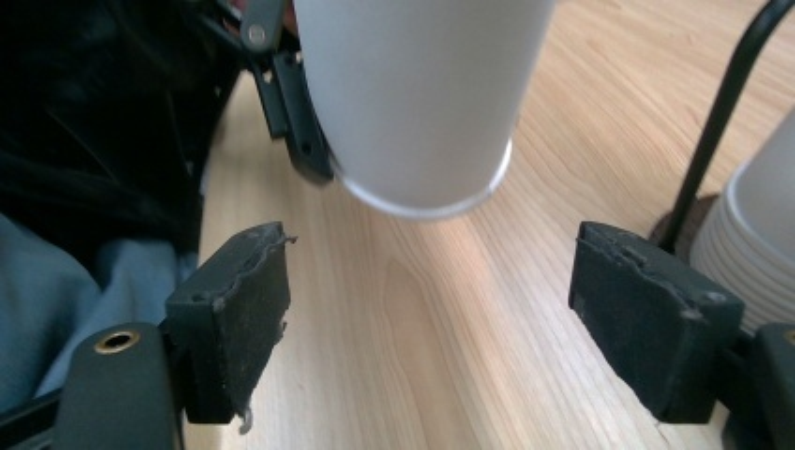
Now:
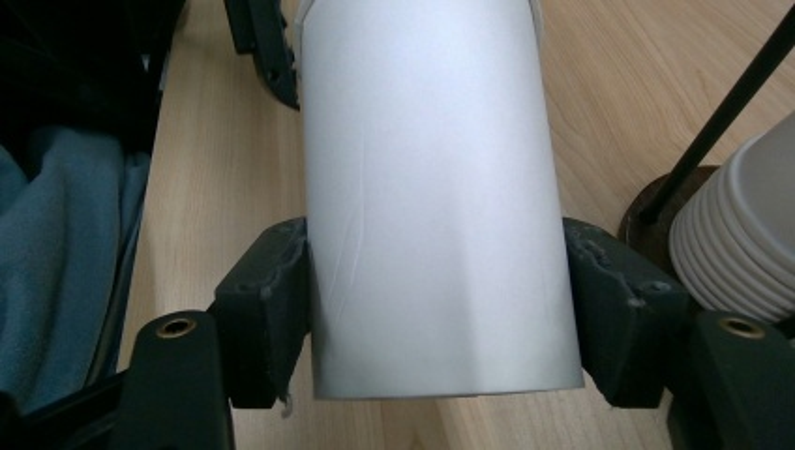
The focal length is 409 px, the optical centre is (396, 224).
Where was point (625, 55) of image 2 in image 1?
[615, 104]
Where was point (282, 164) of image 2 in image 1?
[316, 247]
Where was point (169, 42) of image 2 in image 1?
[208, 154]
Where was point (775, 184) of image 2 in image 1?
[768, 204]
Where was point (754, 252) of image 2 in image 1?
[768, 269]
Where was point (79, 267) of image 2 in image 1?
hidden
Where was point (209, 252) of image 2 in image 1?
hidden
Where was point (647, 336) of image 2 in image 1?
on the gripper
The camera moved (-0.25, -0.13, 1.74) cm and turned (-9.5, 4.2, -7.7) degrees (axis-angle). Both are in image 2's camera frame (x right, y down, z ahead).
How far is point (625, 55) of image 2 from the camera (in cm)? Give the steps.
Same point in image 1: (615, 104)
Lens distortion: small
Corrected for the turn = (615, 104) rotated by (9.5, -4.2, 7.7) degrees = (608, 62)
Shift in x = 608 - 625 = -17 px
Pixels from centre = 608 - 396 = 212 px
Depth = (focal length × move right - pixels from centre × move ahead) / shift = (409 × (-0.25) - 212 × 1.74) / (-17) = (-102.25 - 368.88) / (-17) = -471.13 / (-17) = 27.7 cm
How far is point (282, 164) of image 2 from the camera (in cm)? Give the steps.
Same point in image 1: (316, 247)
Lens distortion: small
Corrected for the turn = (316, 247) rotated by (9.5, -4.2, 7.7) degrees = (286, 166)
Shift in x = 286 - 282 = 4 px, too small to triangulate
Depth by eye ≈ 24.2 cm
